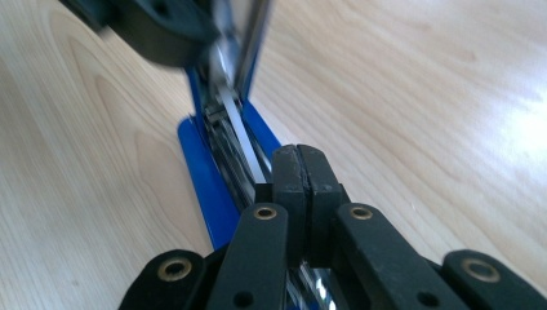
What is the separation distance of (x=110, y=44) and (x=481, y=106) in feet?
0.877

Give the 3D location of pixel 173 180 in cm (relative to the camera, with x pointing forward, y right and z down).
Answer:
(16.0, -5.7, 1.5)

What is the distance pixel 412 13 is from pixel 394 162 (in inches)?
5.56

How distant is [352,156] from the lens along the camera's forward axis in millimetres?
168

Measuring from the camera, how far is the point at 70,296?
0.434ft

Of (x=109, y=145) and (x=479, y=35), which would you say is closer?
(x=109, y=145)

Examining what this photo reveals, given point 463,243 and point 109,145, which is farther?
point 109,145

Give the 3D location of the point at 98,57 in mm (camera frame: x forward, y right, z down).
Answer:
(203, -127, -71)

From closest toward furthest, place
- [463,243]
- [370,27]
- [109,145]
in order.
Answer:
[463,243] → [109,145] → [370,27]

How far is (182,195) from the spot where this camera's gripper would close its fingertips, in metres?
0.075

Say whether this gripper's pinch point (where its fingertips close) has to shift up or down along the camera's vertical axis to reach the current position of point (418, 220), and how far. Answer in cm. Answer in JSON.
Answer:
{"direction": "down", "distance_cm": 2.9}

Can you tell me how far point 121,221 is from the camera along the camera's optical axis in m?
0.149

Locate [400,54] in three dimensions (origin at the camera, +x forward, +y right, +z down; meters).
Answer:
(0.207, 0.095, -0.074)

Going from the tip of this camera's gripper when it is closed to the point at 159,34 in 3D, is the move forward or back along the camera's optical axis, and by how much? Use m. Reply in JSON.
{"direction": "back", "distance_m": 0.060}

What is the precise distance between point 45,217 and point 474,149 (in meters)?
0.249

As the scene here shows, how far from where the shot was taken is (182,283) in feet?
0.156

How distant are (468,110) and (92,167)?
0.239 metres

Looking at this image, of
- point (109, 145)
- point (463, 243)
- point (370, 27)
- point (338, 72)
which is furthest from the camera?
point (370, 27)

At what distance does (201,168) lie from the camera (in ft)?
0.501

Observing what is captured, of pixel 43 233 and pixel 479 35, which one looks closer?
pixel 43 233

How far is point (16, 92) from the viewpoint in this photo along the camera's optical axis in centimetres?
18.8

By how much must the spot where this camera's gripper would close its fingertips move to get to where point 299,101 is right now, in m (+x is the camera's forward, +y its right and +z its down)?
(0.074, 0.009, -0.042)

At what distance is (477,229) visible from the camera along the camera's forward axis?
0.488ft

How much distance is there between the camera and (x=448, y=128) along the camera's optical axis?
0.583 ft

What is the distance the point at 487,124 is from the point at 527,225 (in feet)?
0.212

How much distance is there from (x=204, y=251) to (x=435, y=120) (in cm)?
16.1

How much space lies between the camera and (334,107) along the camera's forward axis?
18.4cm
